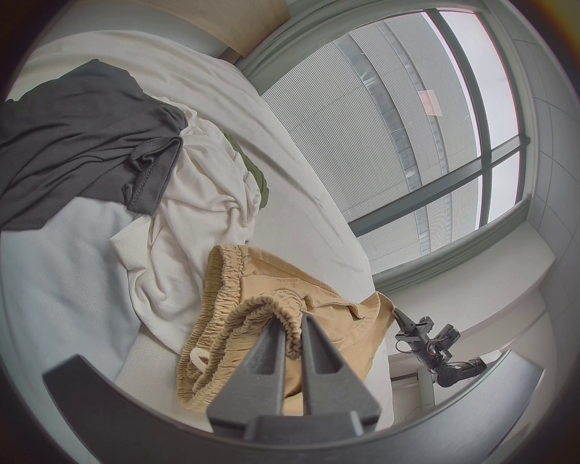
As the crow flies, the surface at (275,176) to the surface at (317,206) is eleven inches.
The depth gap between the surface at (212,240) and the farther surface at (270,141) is fourteen inches.
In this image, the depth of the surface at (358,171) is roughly forty-four inches.
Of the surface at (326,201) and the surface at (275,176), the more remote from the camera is the surface at (326,201).
